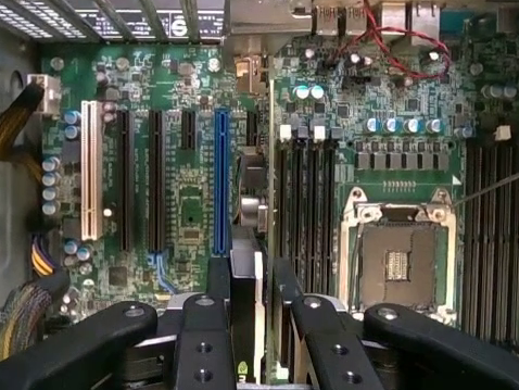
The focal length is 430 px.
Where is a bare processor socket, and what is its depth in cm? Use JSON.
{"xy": [397, 258], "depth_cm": 27.7}
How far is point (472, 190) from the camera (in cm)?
27.6
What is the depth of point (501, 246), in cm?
27.4
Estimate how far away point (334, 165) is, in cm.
27.5
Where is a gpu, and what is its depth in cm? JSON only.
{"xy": [249, 315], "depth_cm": 13.2}
